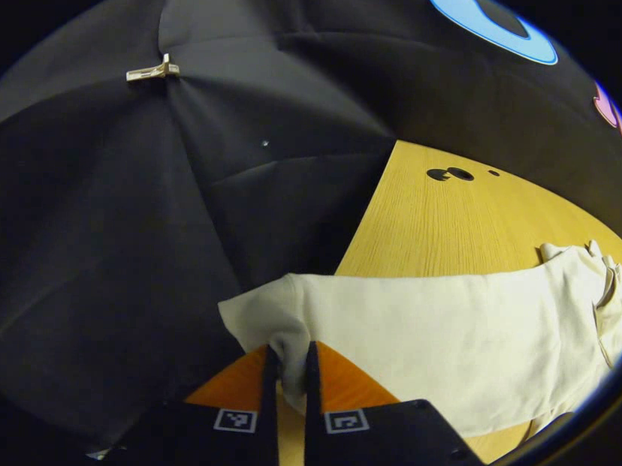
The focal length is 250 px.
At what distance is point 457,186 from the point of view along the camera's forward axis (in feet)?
1.034

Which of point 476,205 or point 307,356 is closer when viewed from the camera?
point 307,356

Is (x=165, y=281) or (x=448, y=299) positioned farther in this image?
(x=165, y=281)

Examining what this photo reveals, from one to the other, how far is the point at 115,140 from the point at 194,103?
0.157 metres

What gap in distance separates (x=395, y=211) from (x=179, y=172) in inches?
13.74

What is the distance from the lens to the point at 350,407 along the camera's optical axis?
0.219ft

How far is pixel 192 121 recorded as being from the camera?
34.3 centimetres

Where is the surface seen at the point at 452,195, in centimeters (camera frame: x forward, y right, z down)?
(29.1, 19.8, -6.1)

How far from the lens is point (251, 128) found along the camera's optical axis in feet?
1.321

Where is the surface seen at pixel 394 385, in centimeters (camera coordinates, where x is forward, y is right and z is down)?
(10.9, 5.2, 10.1)

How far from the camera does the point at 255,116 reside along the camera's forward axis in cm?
39.1

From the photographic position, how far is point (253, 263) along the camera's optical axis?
1.672 feet

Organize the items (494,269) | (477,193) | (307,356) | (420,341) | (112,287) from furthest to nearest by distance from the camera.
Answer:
(477,193)
(112,287)
(494,269)
(420,341)
(307,356)

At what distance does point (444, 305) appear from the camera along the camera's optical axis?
15.4cm

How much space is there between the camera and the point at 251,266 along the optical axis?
0.508 m

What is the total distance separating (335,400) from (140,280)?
36.0 cm

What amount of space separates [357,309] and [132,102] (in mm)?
431
